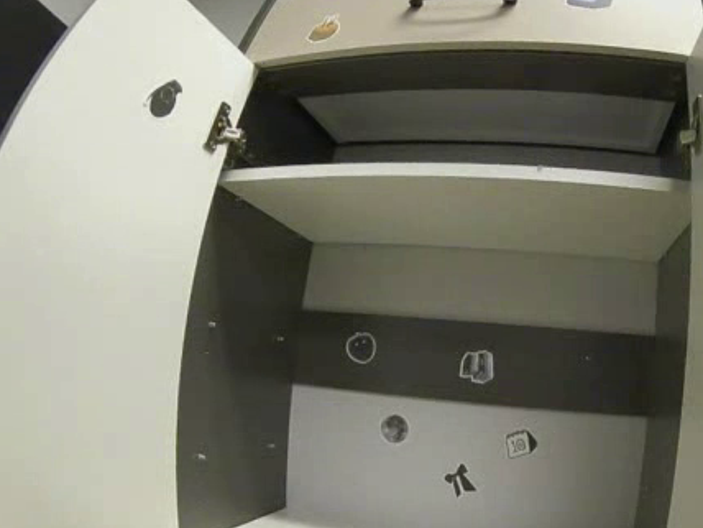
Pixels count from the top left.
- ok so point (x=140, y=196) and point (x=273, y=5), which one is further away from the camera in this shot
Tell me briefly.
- I'd go with point (x=273, y=5).
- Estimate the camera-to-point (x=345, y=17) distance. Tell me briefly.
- 22 inches.
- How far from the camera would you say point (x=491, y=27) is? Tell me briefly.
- Looks like 19 inches.
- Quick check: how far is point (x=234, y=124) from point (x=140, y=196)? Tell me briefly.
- Roughly 6 inches in a straight line.
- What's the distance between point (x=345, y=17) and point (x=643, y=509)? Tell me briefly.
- 30 inches or so.
